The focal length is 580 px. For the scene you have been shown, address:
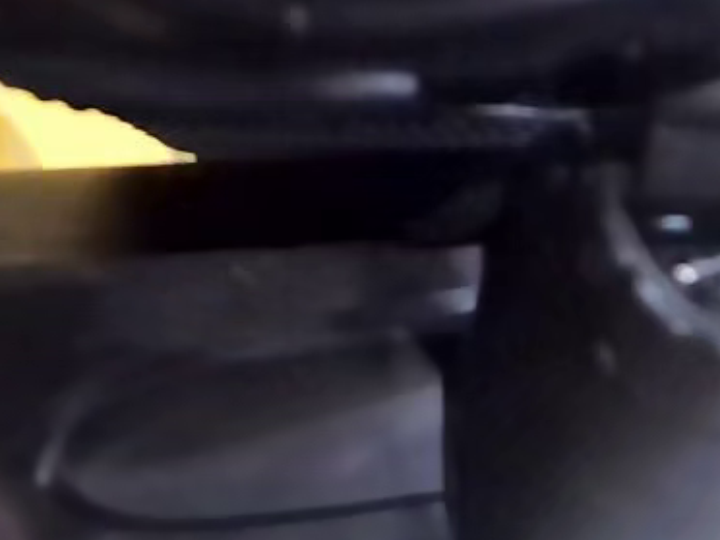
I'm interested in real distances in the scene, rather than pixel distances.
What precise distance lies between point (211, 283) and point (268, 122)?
0.097 feet

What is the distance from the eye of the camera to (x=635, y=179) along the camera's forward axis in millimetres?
59

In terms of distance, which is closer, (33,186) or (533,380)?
(533,380)

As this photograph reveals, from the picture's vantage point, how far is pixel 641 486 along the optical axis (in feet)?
0.207

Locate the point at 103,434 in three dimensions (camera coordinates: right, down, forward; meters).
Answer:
(-0.053, 0.034, 0.122)

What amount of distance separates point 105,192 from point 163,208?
0.012 metres

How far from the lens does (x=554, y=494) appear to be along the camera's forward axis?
0.228 feet

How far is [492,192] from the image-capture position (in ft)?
0.253

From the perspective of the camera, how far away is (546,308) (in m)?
0.065

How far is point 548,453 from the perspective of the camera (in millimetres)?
68

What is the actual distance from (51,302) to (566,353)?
3.21 inches

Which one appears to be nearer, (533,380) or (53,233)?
(533,380)

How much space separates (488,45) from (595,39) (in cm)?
1.2

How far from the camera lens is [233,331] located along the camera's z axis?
93 mm

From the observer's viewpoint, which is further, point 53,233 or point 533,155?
point 53,233

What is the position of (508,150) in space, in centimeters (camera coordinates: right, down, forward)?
(1.8, -1.5, 7.1)

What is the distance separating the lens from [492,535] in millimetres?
80

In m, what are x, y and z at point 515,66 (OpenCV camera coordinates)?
(0.018, -0.023, 0.065)

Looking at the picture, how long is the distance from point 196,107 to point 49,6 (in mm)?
17

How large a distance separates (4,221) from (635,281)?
0.300 feet

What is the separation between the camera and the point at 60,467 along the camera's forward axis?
12.6 centimetres
